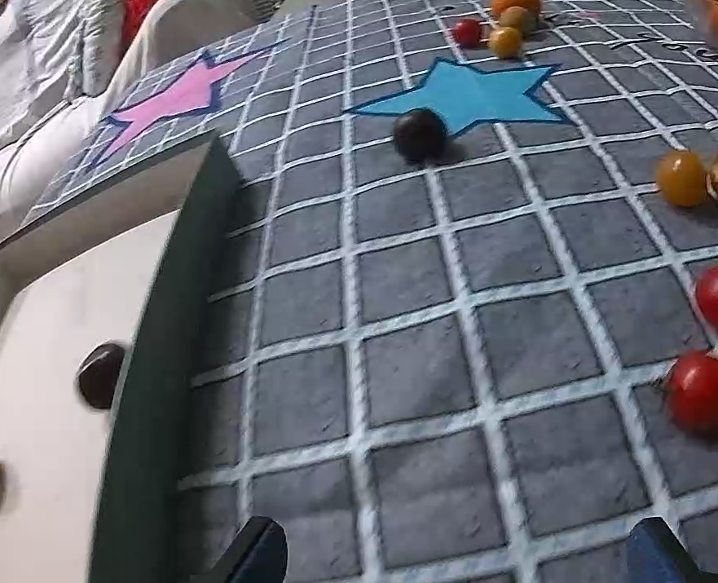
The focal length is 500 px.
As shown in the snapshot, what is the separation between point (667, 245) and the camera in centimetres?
15.9

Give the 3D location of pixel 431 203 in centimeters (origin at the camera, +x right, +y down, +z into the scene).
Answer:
(3.0, -3.8, 21.1)

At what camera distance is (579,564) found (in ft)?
0.329

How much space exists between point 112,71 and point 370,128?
107.7 centimetres

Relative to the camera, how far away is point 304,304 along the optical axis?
191 mm

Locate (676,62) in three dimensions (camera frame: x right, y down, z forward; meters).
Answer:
(0.194, -0.163, 0.259)

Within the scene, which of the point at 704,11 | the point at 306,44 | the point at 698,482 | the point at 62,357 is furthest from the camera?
the point at 306,44

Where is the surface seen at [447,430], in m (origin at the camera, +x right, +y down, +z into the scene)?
(0.025, 0.039, 0.138)

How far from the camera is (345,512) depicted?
0.130m

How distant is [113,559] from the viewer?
0.116 meters

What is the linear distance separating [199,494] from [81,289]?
6.75 inches

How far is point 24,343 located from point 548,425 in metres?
0.286

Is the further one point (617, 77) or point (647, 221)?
point (617, 77)

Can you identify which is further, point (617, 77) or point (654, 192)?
point (617, 77)

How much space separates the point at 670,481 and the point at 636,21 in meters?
0.375

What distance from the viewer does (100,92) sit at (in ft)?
3.441

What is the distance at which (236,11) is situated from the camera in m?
0.837

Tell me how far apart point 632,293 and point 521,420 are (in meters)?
0.061

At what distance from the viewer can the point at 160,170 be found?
0.896 feet

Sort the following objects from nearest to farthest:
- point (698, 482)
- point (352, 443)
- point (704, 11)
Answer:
point (698, 482) → point (352, 443) → point (704, 11)

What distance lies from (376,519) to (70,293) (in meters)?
0.235

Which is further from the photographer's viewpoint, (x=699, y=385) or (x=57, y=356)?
(x=57, y=356)

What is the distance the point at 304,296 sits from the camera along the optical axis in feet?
0.638
